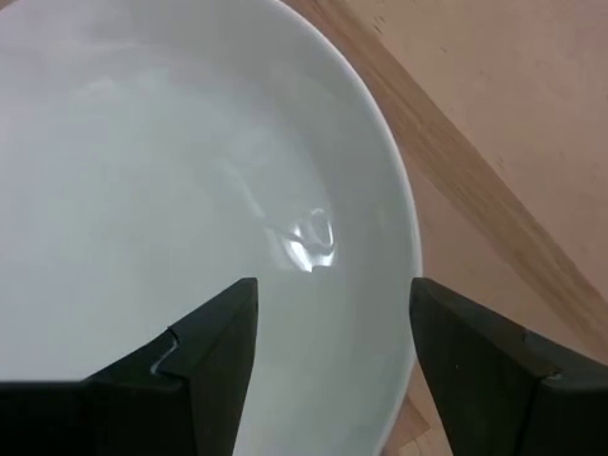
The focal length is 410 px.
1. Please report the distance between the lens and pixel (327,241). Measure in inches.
6.0 in
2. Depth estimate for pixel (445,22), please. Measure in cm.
15.0 cm
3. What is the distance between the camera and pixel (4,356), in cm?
17.9 cm
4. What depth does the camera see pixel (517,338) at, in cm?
7.1 cm
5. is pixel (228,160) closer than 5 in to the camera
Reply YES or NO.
NO
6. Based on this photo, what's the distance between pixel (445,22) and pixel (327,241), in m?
0.092 m
